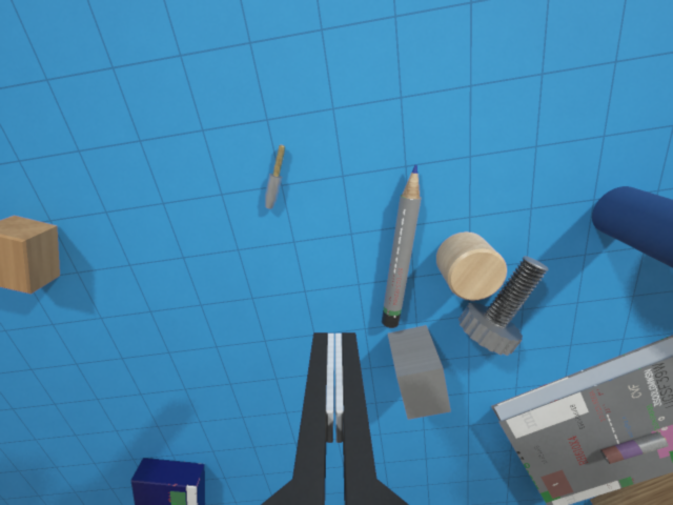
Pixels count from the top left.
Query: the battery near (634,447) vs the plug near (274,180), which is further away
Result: The battery is deeper.
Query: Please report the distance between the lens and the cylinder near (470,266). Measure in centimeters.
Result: Maybe 20 cm.
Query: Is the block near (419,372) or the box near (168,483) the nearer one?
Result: The nearer one is the block.
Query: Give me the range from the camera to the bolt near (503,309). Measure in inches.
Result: Somewhere near 8 in.
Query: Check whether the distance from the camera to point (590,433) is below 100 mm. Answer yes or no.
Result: no
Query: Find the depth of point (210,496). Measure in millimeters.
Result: Close to 335 mm.
